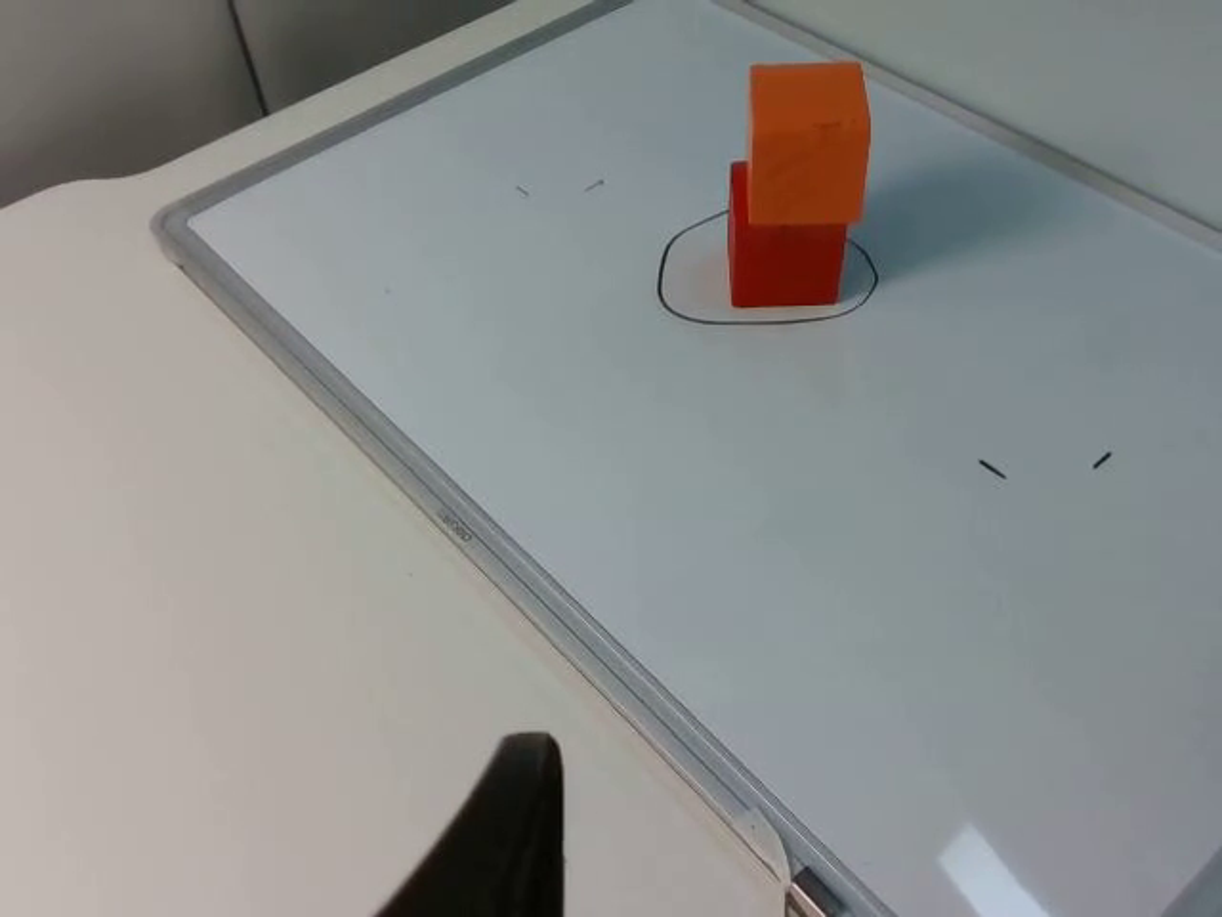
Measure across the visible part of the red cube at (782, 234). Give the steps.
Physical span ≈ 5.3 cm
Opposite edges: (728, 234), (846, 234)
Apparent span = 846 − 728 = 118 px
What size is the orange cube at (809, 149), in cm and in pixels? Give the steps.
Physical span ≈ 6.8 cm
Opposite edges: (809, 63), (809, 222)
Apparent span = 222 − 63 = 159 px
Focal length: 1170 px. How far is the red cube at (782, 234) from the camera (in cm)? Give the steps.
Depth = focal length × physical span / apparent span = 1170 × 5.3 / 118 = 52.6 cm
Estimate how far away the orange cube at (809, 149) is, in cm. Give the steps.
Depth = focal length × physical span / apparent span = 1170 × 6.8 / 159 = 50.0 cm
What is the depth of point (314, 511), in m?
0.51
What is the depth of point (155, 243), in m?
0.64
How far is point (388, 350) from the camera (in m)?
0.57
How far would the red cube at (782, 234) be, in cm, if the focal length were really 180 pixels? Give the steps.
Depth = focal length × physical span / apparent span = 180 × 5.3 / 118 = 8.1 cm
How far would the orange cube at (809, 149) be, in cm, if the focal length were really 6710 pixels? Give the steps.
Depth = focal length × physical span / apparent span = 6710 × 6.8 / 159 = 287.0 cm
